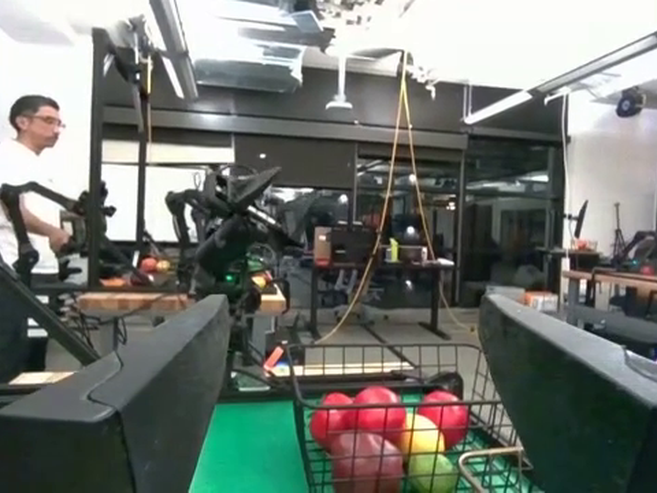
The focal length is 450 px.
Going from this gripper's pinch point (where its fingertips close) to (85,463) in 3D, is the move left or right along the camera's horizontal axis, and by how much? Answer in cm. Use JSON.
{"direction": "left", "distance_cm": 3.8}

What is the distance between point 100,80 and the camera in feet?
5.683

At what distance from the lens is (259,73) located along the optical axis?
144.71 inches

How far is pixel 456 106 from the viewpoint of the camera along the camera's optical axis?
461.5 centimetres

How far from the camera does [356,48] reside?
3.698 meters

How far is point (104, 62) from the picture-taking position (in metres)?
1.690

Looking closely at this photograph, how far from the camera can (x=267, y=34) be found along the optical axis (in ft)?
10.754

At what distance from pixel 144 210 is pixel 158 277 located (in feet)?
3.829

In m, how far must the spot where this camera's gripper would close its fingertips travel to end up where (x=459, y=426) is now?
0.532

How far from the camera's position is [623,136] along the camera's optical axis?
461.1 centimetres

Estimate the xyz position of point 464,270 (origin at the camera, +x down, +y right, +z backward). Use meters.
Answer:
(0.256, 1.464, -4.798)

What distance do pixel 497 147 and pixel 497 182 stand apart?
0.392 m

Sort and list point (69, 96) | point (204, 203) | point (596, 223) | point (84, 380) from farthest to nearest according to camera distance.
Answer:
point (596, 223)
point (69, 96)
point (204, 203)
point (84, 380)

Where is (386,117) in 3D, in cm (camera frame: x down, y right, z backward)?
(-125.8, 56.4, -431.7)

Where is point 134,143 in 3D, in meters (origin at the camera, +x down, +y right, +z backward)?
(-0.750, -1.405, -3.197)

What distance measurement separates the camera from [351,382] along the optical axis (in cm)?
80.6

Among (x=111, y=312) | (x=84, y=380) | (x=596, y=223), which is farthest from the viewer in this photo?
(x=596, y=223)

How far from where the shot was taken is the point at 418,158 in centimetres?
450.8

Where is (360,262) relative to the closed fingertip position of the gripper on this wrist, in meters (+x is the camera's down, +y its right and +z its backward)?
(0.119, 0.271, -3.809)

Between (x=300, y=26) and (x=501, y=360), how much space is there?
3.498 metres

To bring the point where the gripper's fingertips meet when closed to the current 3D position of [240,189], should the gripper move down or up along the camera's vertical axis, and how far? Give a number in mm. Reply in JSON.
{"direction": "up", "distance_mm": 98}

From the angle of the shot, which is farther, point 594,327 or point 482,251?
point 482,251

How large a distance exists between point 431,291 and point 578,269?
1450mm

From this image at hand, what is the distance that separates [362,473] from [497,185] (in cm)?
488.0

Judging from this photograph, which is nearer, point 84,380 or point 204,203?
point 84,380

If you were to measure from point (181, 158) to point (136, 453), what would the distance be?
3458 millimetres
